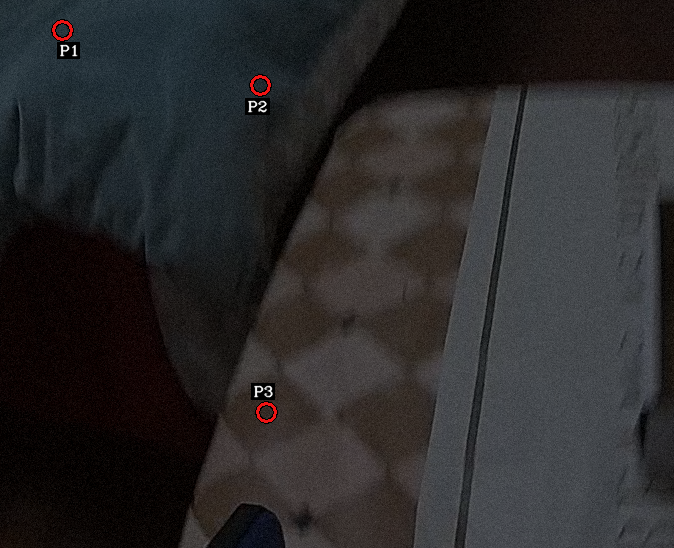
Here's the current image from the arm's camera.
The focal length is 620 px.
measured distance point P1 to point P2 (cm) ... 18.9
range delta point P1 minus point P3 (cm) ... 11.3
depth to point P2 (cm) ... 49.0
